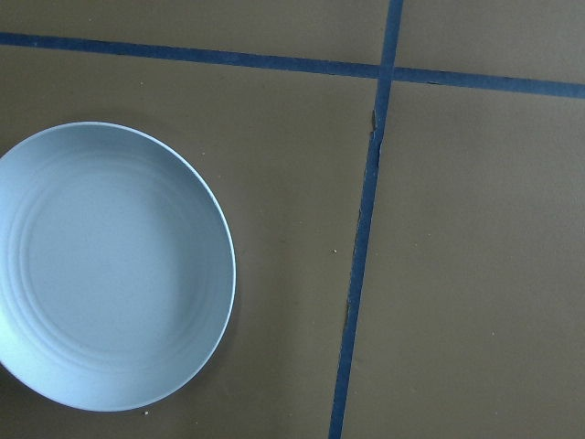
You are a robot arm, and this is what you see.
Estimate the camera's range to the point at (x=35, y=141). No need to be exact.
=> Depth: 321mm.
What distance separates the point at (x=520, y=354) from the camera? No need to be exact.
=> Roughly 325mm from the viewpoint.
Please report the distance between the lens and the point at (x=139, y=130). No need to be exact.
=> Its depth is about 342mm.
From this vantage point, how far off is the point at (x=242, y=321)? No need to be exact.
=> 345mm or so.
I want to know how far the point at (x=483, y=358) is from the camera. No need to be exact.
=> 327mm, roughly.
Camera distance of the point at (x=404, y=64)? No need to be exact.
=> It's 318mm away.
